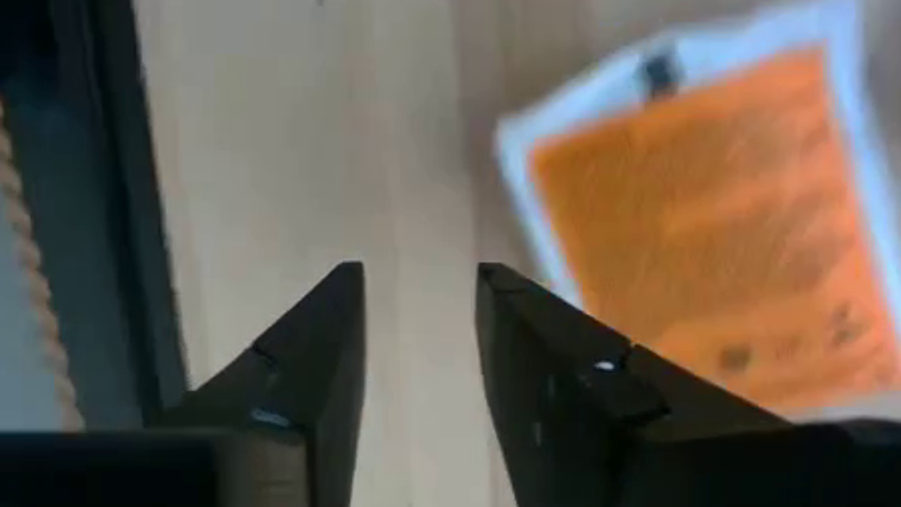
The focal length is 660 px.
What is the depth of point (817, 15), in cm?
11.6
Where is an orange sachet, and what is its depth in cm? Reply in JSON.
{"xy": [717, 211], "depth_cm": 12.4}
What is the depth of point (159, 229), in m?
0.147
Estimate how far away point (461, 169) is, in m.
0.134
